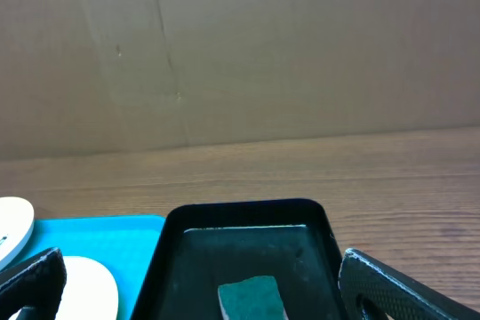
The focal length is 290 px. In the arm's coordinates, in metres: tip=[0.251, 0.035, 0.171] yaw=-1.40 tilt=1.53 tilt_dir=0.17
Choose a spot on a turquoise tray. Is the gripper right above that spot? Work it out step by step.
Turquoise tray: pixel (116, 240)
Going straight down, the gripper lands: below the image
Gap right in the image ≈ -0.146 m
Gap up in the image ≈ 0.231 m
Image right, in the arm's axes = (cos(yaw), sin(yaw)) = (cos(-1.40), sin(-1.40)) = (0.170, -0.985)
Image up, in the arm's axes = (-sin(yaw), cos(yaw)) = (0.985, 0.170)
Move = gap right × image right + gap up × image up = -0.146 × (0.170, -0.985) + 0.231 × (0.985, 0.170) = (0.203, 0.183) m
Goal = tip + move = (0.251, 0.035) + (0.203, 0.183) = (0.454, 0.218) m
Distance to move = √(0.203² + 0.183²) = 0.273 m
Lined up (within 0.02 m)? 0.273 ≥ 0.02, so no
